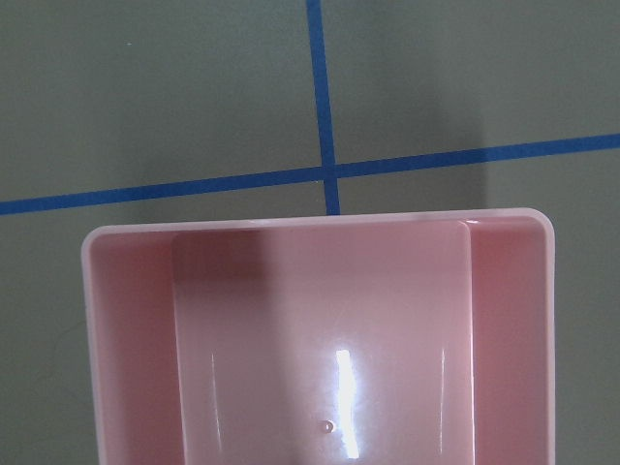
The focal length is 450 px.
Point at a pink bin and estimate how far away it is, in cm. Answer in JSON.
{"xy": [378, 339], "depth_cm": 33.4}
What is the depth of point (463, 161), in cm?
32.5
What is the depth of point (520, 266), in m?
0.25
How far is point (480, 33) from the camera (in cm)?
31.7
